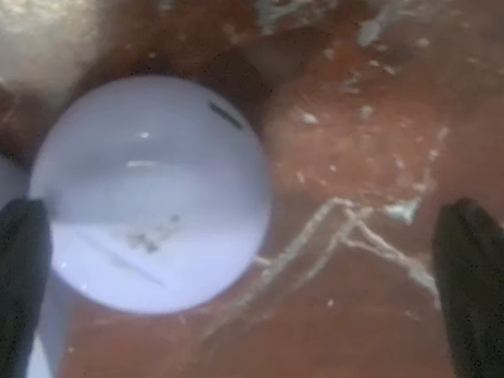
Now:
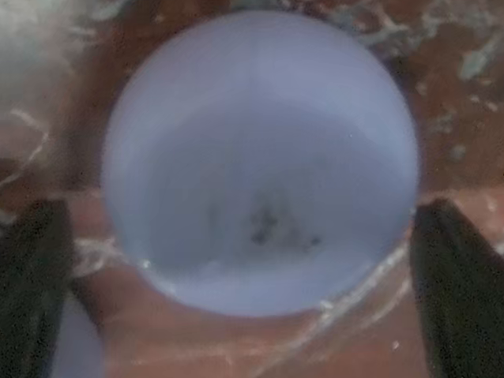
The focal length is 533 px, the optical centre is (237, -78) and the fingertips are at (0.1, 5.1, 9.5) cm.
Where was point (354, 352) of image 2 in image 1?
[293, 310]
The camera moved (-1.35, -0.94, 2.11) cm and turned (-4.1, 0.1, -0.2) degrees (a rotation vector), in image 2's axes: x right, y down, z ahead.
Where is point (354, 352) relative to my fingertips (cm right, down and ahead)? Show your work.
Same point in image 1: (293, 310)
Lens distortion: small
Without the rotation = (293, 310) rotated by (4.1, -0.1, 0.2) degrees = (288, 255)
Disparity in y = 255 − 352 = -97 px
Pixels from centre = 255 − (-78) = 333 px
Depth = (focal length × move down − pixels from centre × move ahead) / disparity = (533 × (-0.94) − 333 × 2.11) / (-97) = (-501.02 − 702.63) / (-97) = -1203.65 / (-97) = 12.4 cm
Right of the camera ≈ 2.7 cm
Down from the camera ≈ 9.4 cm
From the fingertips = (right, down, depth) − fingertips = (2.7, 9.4, 12.4) − (0.1, 5.1, 9.5) = (2.6, 4.3, 2.9) cm
Is that point where the fingertips would close? no
